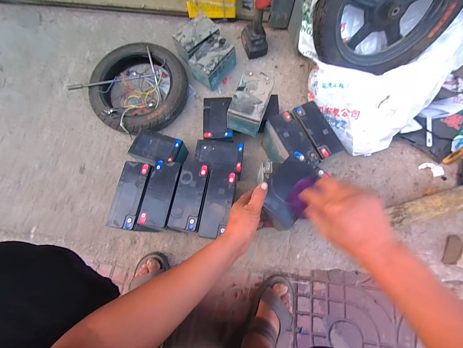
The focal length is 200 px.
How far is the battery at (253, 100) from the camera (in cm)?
62.3
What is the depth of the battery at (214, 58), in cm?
75.5
